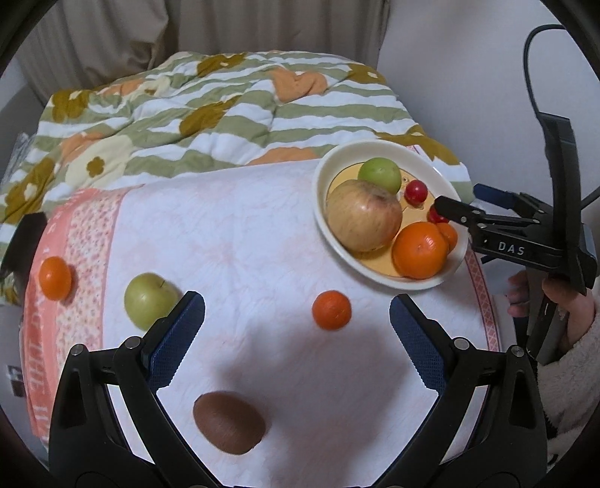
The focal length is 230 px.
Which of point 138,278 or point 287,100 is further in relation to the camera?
point 287,100

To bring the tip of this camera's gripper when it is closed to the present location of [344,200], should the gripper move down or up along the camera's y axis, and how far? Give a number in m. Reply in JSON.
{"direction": "up", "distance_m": 0.059}

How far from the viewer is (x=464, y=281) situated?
0.748 ft

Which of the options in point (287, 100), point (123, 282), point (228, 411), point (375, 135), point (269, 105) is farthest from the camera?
point (287, 100)

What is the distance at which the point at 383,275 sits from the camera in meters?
0.212

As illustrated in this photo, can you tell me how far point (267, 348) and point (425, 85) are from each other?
41.09 inches

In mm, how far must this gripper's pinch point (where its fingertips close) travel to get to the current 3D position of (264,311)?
92

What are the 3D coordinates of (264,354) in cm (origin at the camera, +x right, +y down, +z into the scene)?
(-3.1, 11.3, 18.6)

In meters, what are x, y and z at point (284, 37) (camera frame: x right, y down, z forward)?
(-0.079, -1.028, 0.919)

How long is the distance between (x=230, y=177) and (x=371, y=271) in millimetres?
202

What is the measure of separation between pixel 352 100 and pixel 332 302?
0.719 metres

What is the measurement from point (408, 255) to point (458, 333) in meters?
0.125

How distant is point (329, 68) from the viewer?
0.769 m

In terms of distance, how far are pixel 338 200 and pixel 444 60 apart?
873 millimetres

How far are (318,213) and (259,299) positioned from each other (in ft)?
0.326

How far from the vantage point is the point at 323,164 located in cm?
25.0

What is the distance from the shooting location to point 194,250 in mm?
227

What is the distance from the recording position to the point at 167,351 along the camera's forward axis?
0.068 metres

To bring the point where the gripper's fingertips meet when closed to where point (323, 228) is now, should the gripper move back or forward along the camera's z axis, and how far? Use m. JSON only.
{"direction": "forward", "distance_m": 0.081}

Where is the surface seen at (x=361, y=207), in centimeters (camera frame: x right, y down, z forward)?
(5.1, -1.8, 18.4)

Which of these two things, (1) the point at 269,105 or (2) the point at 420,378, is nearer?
(2) the point at 420,378

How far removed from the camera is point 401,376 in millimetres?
179

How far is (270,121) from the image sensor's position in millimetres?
606

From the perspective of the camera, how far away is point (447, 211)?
171mm

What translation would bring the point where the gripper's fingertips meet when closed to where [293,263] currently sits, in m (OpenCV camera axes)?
(-0.005, -0.001, 0.100)

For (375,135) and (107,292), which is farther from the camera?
(375,135)

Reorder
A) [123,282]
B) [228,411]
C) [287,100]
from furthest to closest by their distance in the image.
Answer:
[287,100], [123,282], [228,411]
